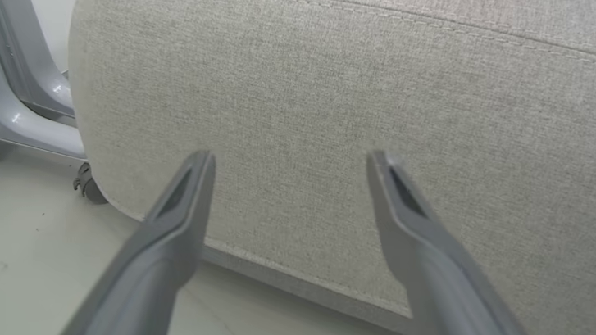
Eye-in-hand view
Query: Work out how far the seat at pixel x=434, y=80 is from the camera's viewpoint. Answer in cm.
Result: 21.1 centimeters
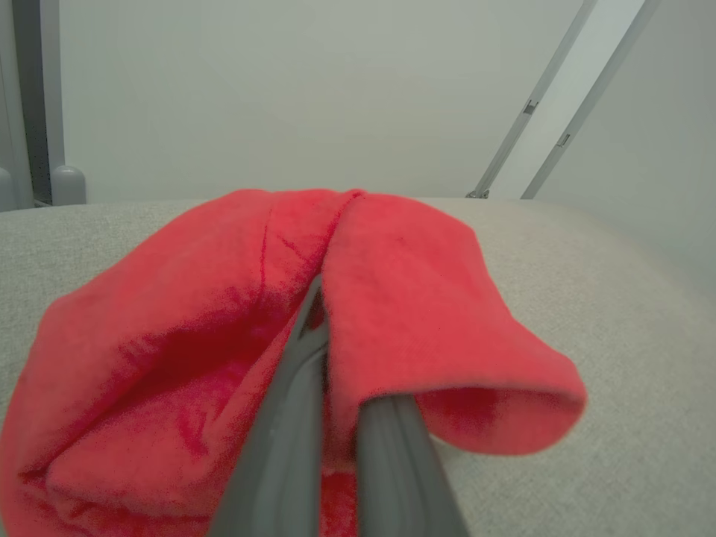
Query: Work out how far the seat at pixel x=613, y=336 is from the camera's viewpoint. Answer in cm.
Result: 32.9 centimeters
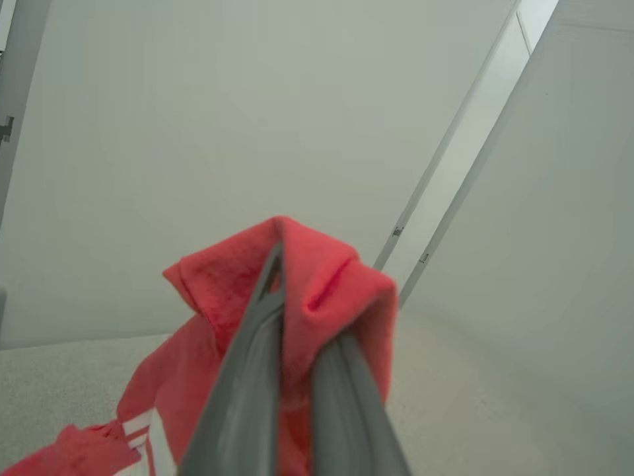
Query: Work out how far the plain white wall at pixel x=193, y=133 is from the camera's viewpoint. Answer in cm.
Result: 56.4 centimeters
